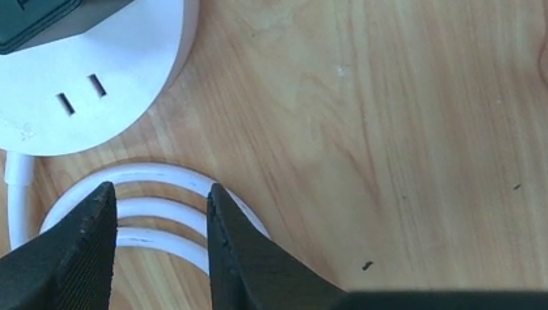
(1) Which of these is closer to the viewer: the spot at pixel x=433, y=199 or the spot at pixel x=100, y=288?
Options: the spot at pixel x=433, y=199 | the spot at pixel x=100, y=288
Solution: the spot at pixel x=100, y=288
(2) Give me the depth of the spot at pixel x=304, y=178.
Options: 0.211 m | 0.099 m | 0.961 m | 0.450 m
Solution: 0.211 m
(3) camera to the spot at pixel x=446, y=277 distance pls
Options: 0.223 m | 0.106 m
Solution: 0.223 m
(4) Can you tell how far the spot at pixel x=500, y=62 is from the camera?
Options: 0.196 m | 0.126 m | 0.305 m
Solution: 0.196 m
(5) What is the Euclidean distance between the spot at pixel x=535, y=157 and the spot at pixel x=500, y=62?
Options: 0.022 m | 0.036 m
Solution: 0.036 m
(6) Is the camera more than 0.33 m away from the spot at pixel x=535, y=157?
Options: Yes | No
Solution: No
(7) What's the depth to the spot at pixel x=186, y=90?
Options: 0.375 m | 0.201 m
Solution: 0.201 m
